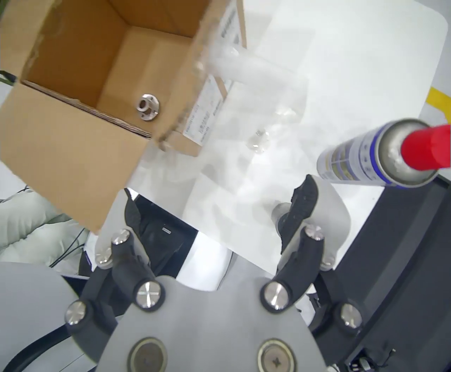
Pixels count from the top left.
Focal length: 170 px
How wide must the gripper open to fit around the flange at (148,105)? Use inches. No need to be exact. 2 inches
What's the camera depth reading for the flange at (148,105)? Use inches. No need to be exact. 14 inches
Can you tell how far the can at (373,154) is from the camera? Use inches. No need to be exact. 6 inches
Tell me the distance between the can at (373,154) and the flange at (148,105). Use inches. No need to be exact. 15 inches
